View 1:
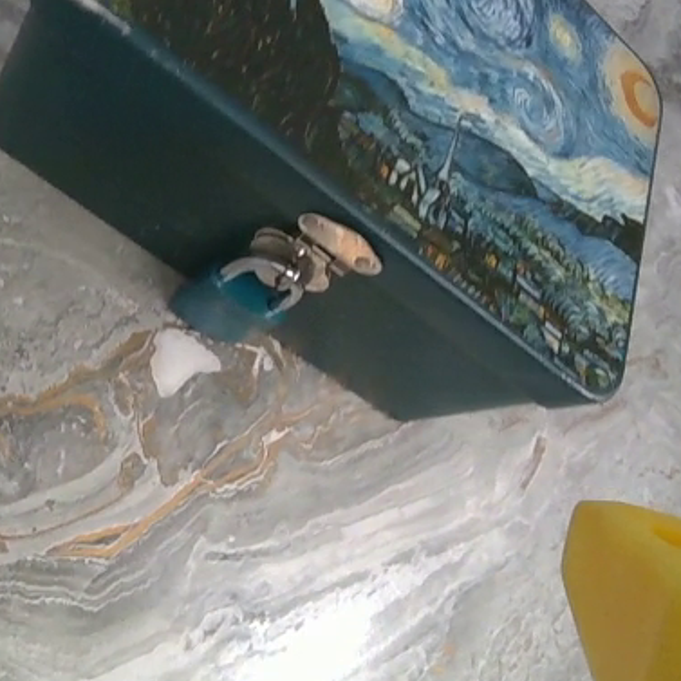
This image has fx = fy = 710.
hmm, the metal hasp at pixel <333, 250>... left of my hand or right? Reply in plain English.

For the metal hasp at pixel <333, 250>, it's right.

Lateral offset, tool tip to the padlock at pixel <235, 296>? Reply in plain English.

8 millimetres to the left, more or less.

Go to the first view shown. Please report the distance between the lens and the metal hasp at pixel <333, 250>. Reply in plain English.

I'd say 161 millimetres.

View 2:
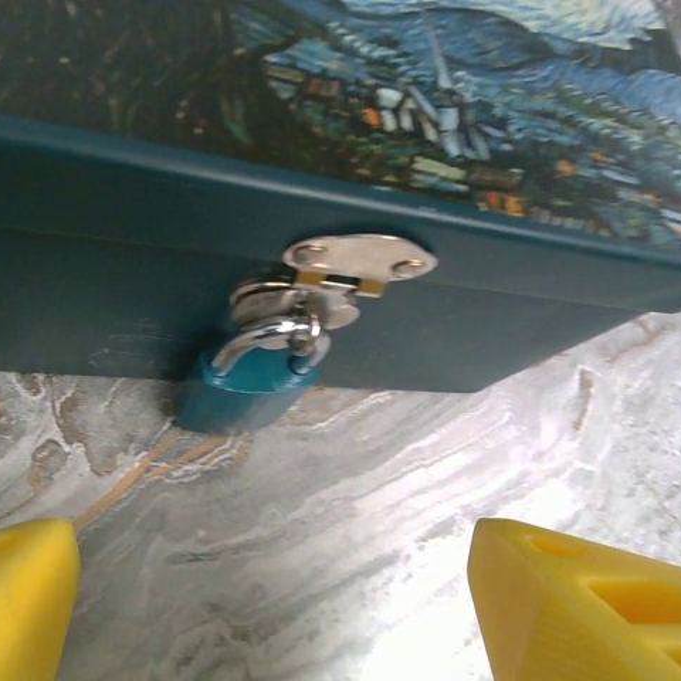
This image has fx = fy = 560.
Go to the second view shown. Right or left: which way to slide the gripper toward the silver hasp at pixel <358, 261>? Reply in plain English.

Going by the photo, right.

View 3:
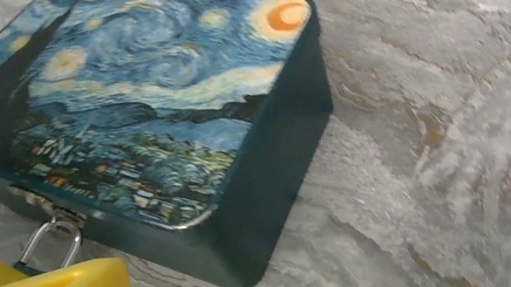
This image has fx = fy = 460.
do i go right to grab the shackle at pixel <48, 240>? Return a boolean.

False

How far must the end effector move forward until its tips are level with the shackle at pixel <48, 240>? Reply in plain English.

About 124 millimetres.

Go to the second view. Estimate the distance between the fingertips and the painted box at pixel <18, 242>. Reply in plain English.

I estimate 62 millimetres.

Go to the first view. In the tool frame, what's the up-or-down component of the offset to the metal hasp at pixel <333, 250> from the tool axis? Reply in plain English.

I'd say 7 millimetres up.

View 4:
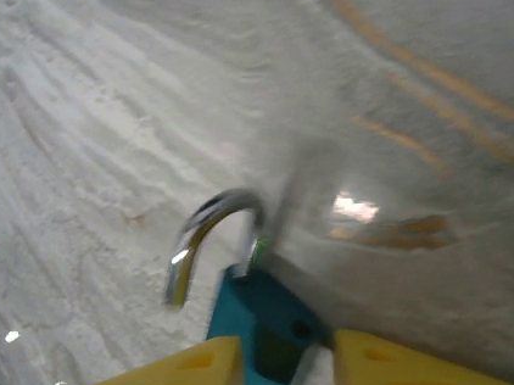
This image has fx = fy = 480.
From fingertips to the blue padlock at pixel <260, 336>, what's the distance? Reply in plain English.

The gap is 7 millimetres.

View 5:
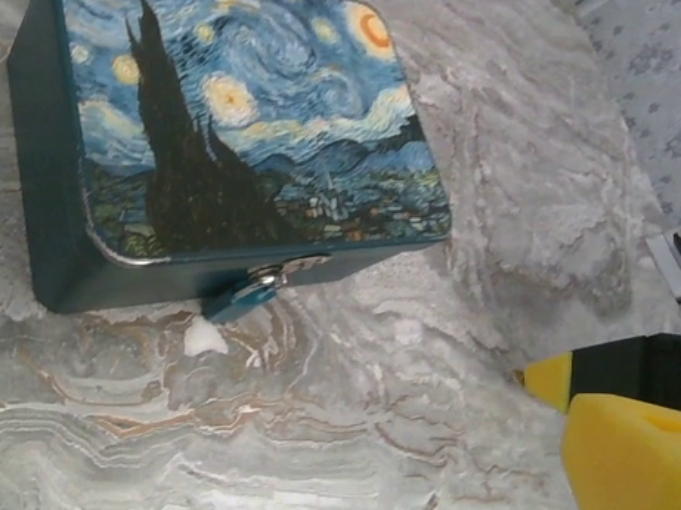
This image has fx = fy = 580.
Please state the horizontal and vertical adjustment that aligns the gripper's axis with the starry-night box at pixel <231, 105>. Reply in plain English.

16 millimetres to the left and 13 millimetres up, then it's aligned.

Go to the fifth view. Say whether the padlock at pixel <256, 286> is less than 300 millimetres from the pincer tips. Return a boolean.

True

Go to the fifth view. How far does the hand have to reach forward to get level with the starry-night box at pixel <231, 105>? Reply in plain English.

Approximately 144 millimetres.

